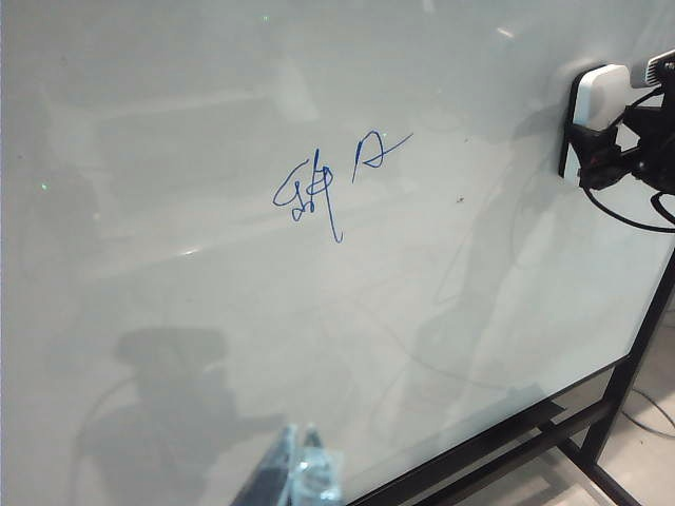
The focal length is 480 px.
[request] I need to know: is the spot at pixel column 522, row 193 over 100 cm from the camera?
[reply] No
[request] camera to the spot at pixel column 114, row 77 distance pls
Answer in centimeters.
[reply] ~32.1 cm
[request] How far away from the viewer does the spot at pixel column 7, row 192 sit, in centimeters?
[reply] ~32.1 cm
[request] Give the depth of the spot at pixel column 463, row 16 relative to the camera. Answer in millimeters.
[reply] ~424 mm
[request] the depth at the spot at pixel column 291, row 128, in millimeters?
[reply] ~395 mm
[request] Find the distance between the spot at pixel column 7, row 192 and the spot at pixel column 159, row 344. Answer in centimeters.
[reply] ~17.3 cm
